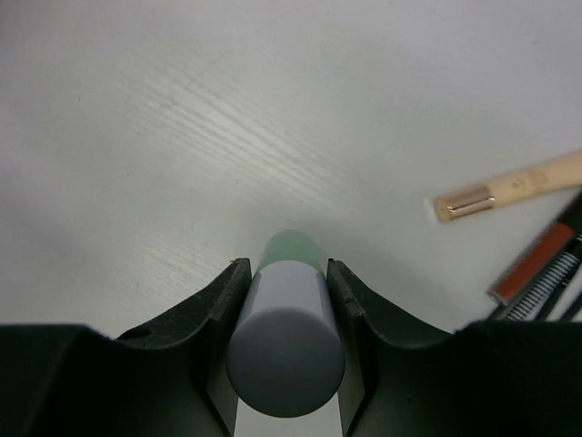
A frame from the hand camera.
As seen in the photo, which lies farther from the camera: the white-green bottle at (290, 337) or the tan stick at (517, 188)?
My answer is the tan stick.

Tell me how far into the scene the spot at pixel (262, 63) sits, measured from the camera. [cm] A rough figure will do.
Its depth is about 22 cm.

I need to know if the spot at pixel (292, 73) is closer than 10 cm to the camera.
no

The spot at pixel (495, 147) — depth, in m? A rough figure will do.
The depth is 0.23 m.

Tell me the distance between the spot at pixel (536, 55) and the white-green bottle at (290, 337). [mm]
Close to 254 mm.

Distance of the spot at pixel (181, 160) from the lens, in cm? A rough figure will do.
The depth is 22 cm.

